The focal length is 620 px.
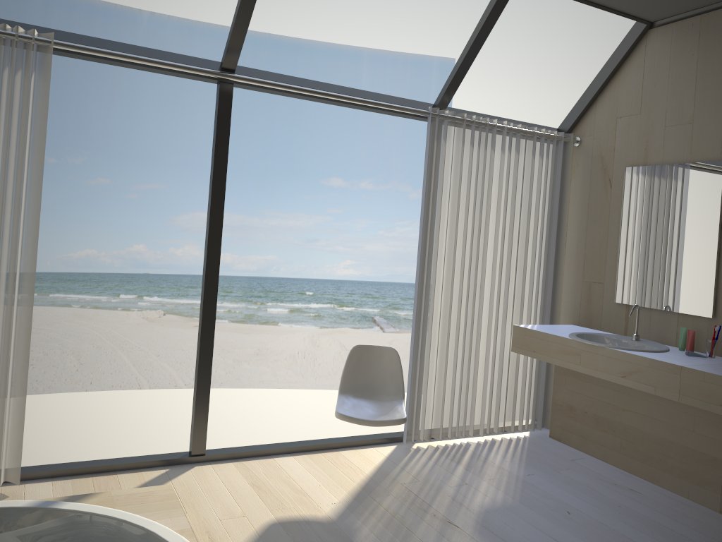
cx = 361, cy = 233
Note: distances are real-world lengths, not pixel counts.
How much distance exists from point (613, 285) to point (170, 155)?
1090cm

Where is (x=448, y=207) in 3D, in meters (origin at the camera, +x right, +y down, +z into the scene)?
(0.54, -0.16, 3.90)

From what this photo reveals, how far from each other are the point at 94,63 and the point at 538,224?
11.0 metres

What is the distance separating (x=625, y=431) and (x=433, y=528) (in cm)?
158

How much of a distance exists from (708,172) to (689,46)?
0.79 metres

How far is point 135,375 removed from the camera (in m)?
13.0

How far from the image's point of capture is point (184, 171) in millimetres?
13276

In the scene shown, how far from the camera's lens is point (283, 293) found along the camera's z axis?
14.0 metres

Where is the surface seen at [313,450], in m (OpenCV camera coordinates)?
(-0.28, 1.27, 3.66)

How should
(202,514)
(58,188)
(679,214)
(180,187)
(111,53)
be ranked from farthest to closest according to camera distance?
(180,187), (58,188), (679,214), (111,53), (202,514)

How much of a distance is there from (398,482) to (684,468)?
157cm

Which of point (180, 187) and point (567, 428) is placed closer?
point (567, 428)

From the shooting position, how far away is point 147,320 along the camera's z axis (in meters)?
13.1

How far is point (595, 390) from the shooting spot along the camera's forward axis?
3.96 meters

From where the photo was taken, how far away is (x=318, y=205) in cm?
1411

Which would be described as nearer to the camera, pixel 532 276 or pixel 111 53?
pixel 111 53

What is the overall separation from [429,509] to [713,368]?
60.3 inches

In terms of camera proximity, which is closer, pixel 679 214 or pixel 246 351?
pixel 679 214

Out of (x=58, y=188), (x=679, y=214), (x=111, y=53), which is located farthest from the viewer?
(x=58, y=188)

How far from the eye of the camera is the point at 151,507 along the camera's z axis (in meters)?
2.53

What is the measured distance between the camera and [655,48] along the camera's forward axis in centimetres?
390

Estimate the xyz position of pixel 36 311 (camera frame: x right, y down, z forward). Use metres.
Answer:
(-6.29, 1.51, 12.09)

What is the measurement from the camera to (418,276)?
381 centimetres
